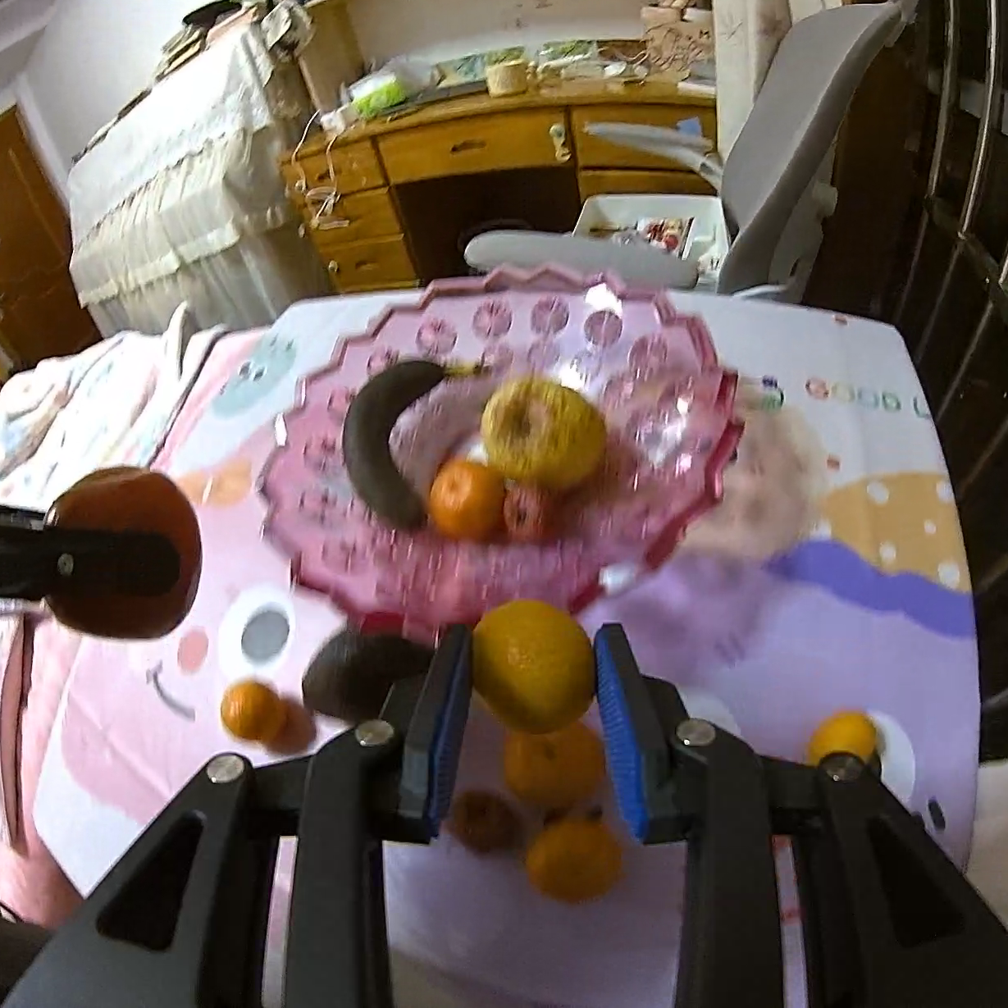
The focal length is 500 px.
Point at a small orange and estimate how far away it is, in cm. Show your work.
Position in the image: (464, 491)
Endpoints: (463, 539), (470, 460)
Size in pixels = sqrt((470 - 463)^2 + (539 - 460)^2) = 79 px
True size ≈ 4.4 cm
Depth = focal length * true size / size in pixels = 500 * 4.4 / 79 = 27.8 cm
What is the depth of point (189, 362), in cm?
76.3
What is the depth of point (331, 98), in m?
1.085
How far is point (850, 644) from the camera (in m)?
0.223
